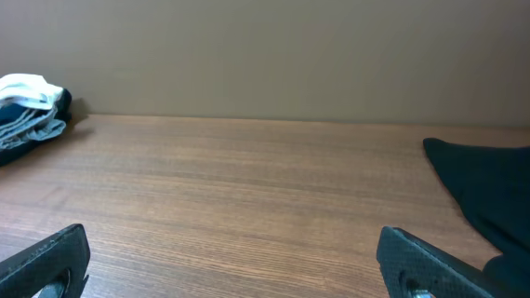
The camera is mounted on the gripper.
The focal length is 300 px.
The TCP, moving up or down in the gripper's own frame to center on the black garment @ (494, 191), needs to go 16 centimetres down.
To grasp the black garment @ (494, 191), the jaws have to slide right.
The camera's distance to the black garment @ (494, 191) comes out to 38 centimetres.
